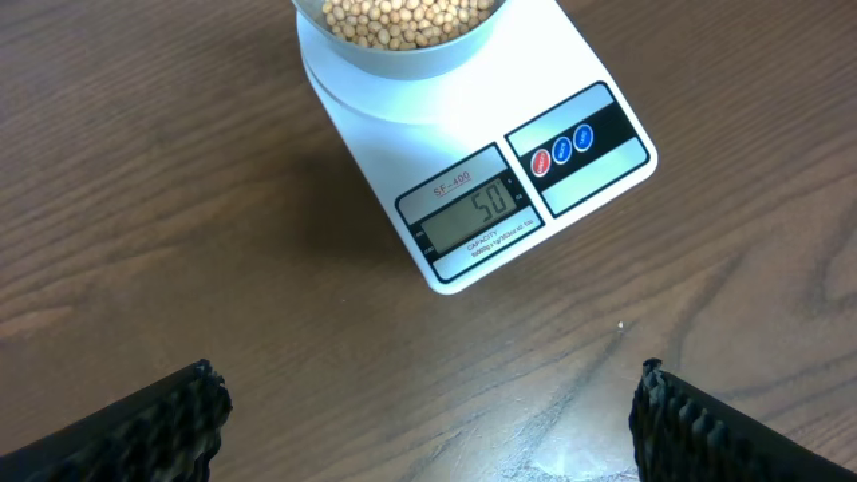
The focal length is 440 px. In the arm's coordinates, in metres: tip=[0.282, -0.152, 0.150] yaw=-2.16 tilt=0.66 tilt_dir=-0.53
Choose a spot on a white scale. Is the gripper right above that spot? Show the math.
White scale: at (498, 146)
Where the gripper would land: (441, 356)
Gap right in the picture ≈ 0.032 m
Gap up in the picture ≈ 0.116 m
Picture right, in the arm's axes = (cos(yaw), sin(yaw)) = (cos(-2.16), sin(-2.16)) = (-0.556, -0.831)
Picture up, in the arm's axes = (-sin(yaw), cos(yaw)) = (0.831, -0.556)
Move = gap right × picture right + gap up × picture up = 0.032 × (-0.556, -0.831) + 0.116 × (0.831, -0.556) = (0.079, -0.091) m
New position = tip + move = (0.282, -0.152) + (0.079, -0.091) = (0.361, -0.243) m
Distance to move = √(0.079² + (-0.091)²) = 0.121 m
Lined up (within 0.02 m)? 0.121 ≥ 0.02, so no
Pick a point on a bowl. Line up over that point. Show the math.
Bowl: at (426, 62)
Where the gripper would land: (441, 356)
Gap right in the picture ≈ -0.007 m
Gap up in the picture ≈ 0.138 m
Picture right, in the arm's axes = (cos(yaw), sin(yaw)) = (cos(-2.16), sin(-2.16)) = (-0.556, -0.831)
Picture up, in the arm's axes = (-sin(yaw), cos(yaw)) = (0.831, -0.556)
Move = gap right × picture right + gap up × picture up = -0.007 × (-0.556, -0.831) + 0.138 × (0.831, -0.556) = (0.119, -0.071) m
New position = tip + move = (0.282, -0.152) + (0.119, -0.071) = (0.401, -0.223) m
Distance to move = √(0.119² + (-0.071)²) = 0.139 m
Lined up already (within 0.02 m)? 0.139 ≥ 0.02, so no
